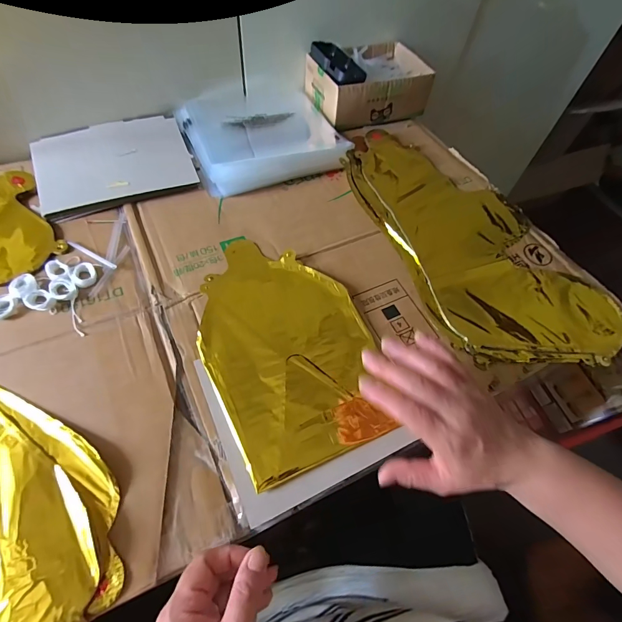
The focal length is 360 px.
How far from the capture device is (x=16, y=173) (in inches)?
19.41

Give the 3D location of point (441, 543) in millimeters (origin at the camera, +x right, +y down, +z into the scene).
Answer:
(163, 290, 449)

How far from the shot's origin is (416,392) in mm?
288

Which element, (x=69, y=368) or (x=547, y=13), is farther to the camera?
(x=547, y=13)

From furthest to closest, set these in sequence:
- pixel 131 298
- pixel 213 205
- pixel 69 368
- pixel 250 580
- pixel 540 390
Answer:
pixel 540 390, pixel 213 205, pixel 131 298, pixel 69 368, pixel 250 580

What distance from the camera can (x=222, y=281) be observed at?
418 mm

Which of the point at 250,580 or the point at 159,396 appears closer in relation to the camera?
the point at 250,580

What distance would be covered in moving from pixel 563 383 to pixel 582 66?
880mm

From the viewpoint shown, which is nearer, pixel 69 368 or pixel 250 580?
pixel 250 580

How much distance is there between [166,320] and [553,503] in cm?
39.6

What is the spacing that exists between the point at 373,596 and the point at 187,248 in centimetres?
44.0

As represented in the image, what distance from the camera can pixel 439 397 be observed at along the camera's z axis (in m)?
0.29

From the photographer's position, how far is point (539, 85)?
1093mm

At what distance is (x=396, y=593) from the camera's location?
37.0cm

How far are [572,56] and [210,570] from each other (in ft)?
4.59

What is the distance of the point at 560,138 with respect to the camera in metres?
1.40

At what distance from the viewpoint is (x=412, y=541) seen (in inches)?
17.99

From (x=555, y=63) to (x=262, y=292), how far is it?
1199 mm

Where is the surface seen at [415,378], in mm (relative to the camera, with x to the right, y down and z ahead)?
(85, 55, 293)

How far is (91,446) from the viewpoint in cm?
31.5

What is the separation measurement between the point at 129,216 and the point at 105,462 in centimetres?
31.3

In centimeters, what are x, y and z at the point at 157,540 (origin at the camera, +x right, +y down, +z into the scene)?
(-12.4, 18.6, 29.1)

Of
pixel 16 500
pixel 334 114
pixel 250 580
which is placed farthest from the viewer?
pixel 334 114
